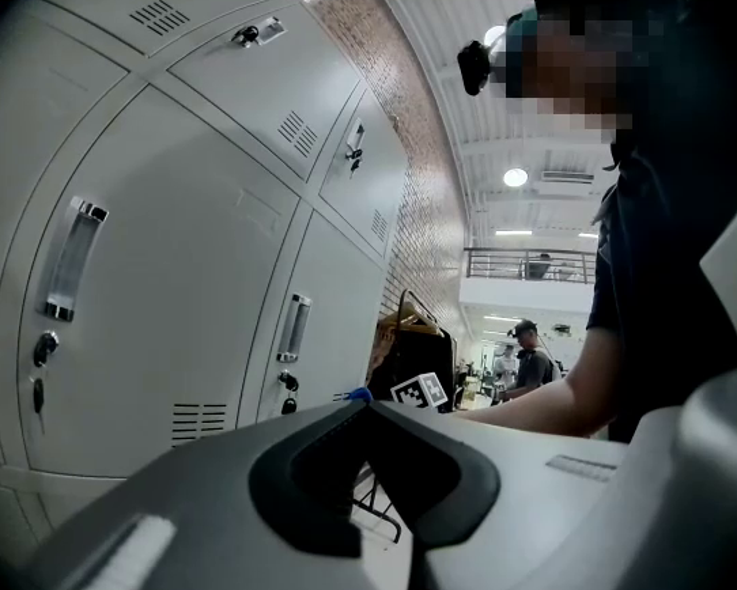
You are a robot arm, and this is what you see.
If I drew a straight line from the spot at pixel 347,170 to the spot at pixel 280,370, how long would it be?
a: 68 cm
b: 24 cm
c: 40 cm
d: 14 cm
c

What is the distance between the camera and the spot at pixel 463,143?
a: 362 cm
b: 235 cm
a

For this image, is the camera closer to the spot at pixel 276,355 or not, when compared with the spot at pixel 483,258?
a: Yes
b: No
a

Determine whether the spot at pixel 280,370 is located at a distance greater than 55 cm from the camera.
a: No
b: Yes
a

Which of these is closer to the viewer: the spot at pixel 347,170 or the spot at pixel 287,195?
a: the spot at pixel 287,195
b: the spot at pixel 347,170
a

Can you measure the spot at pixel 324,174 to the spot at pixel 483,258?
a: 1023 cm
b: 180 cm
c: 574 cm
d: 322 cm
c

